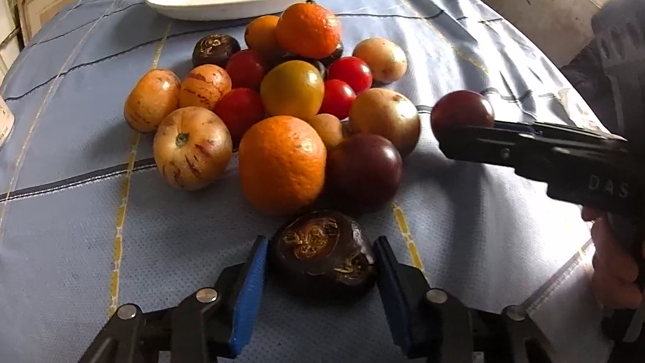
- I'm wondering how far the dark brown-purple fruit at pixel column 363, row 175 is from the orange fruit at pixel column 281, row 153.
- Somewhere around 0.039 metres.
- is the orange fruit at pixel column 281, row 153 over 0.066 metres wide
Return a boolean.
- false
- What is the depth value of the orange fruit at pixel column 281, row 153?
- Looks like 0.113 metres.
